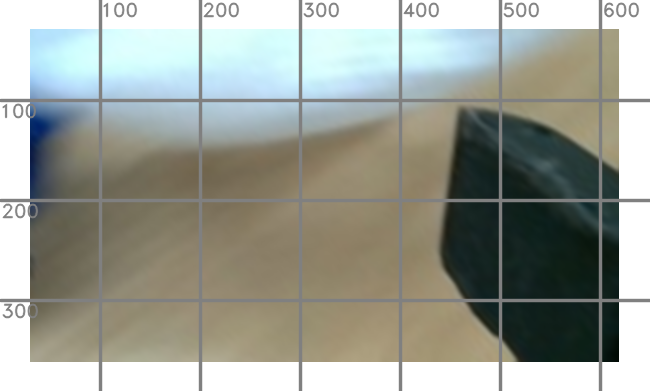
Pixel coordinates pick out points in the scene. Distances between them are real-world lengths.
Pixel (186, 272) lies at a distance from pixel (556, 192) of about 0.096m.
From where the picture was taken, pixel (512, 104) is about 0.213m away.
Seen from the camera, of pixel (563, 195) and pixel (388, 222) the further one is pixel (388, 222).
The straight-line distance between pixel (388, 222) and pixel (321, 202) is 0.016m.
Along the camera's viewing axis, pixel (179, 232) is 0.170m out.
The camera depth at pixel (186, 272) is 0.164m.
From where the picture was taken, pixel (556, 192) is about 0.088m away.
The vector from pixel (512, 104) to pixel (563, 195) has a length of 0.131m.
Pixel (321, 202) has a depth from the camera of 0.182m.
